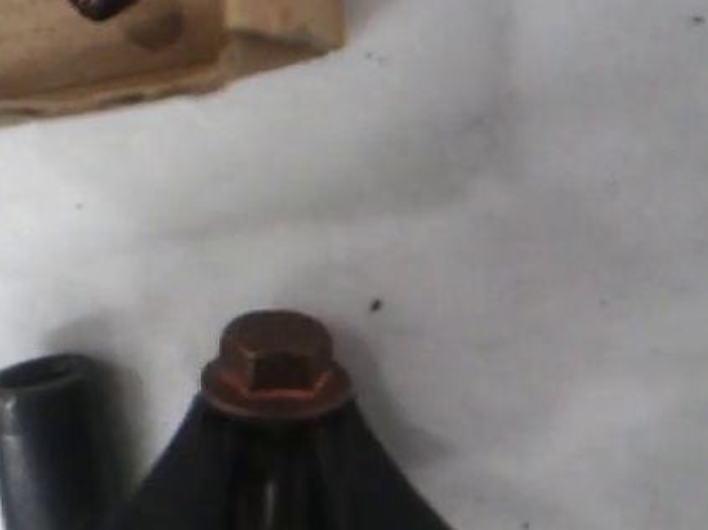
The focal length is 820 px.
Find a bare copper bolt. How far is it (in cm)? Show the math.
Location: (277, 373)
Opposite edges: (206, 366), (340, 366)
Apparent size = 340 − 206 = 134 px
True size ≈ 1.9 cm
Depth = focal length × true size ÷ apparent size = 820 × 1.9 ÷ 134 = 11.6 cm
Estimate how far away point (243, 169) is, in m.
0.12
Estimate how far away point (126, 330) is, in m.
0.13
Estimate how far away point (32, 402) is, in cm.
12.0
